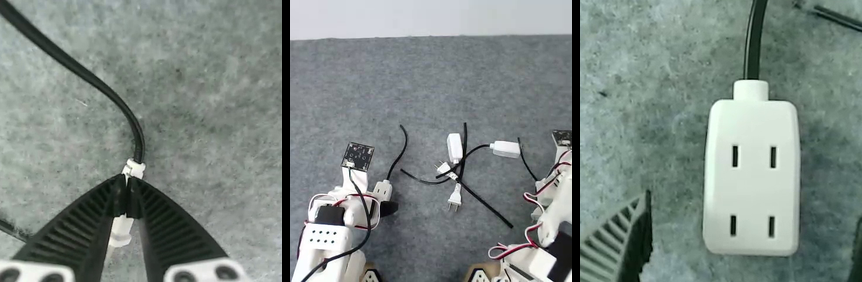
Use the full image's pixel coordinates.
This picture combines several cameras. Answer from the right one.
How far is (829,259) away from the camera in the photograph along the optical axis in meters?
0.146

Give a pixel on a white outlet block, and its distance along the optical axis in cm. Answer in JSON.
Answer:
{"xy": [752, 179], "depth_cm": 11.8}

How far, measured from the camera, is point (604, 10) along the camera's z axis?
144 millimetres

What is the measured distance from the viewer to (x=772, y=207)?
4.60 inches

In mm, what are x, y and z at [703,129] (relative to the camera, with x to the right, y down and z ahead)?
(-7, -4, 144)

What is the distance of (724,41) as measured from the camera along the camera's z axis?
145 mm

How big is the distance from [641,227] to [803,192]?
0.066 meters

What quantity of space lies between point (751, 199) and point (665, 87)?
5.4 cm

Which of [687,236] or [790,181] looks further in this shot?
[687,236]

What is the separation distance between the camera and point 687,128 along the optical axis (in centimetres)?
14.4

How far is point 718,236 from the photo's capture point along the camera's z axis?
0.383 ft

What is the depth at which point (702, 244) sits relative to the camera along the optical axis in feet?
0.472

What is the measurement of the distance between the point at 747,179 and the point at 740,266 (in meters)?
0.043

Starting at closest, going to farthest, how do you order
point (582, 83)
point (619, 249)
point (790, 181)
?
point (619, 249) → point (790, 181) → point (582, 83)

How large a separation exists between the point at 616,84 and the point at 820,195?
0.277ft

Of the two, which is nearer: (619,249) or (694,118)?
(619,249)

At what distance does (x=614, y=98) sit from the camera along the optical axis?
5.64 inches

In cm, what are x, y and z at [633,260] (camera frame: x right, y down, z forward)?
(-2.1, 2.9, 9.6)
